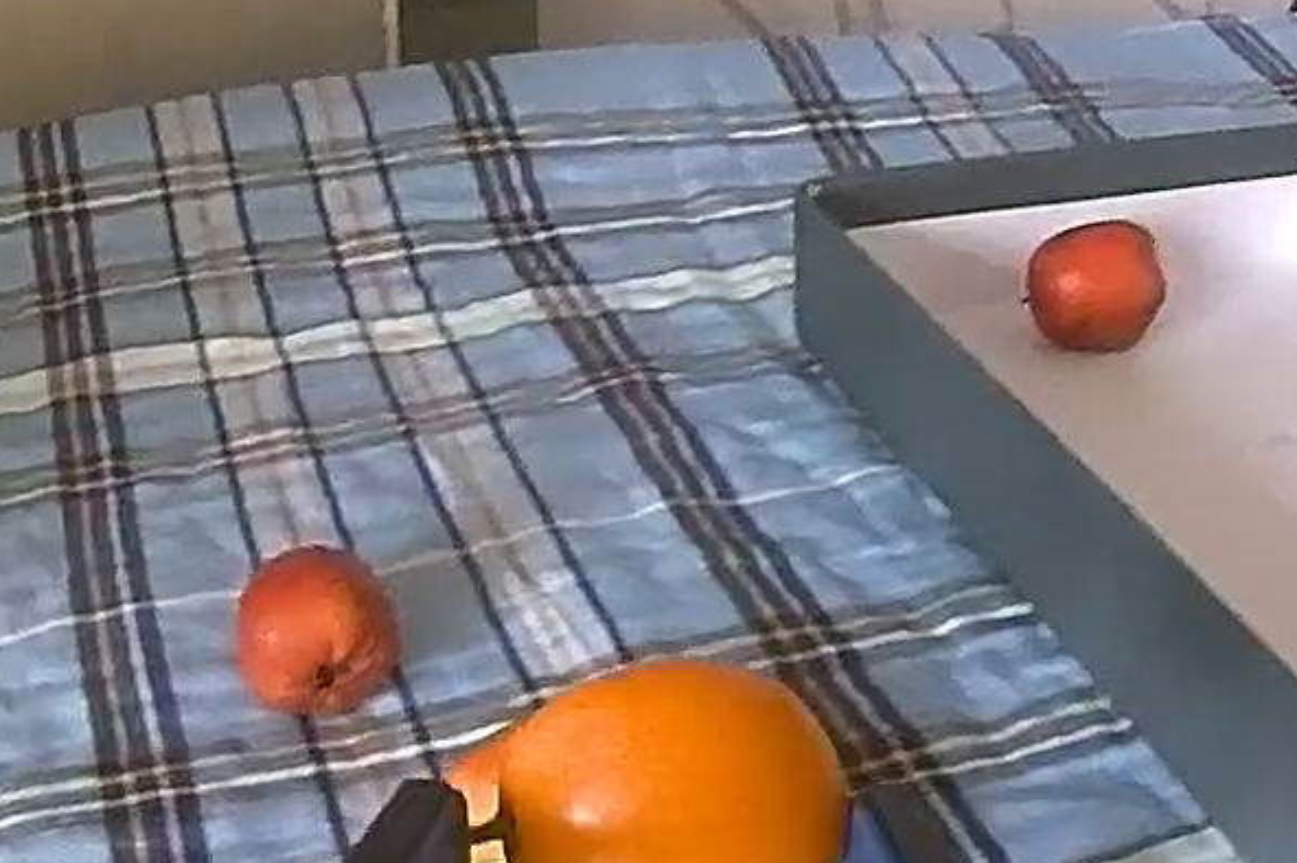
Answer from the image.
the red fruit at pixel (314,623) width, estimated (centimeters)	2.9
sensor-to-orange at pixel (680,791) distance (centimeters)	14.4
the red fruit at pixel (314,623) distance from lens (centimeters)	28.5
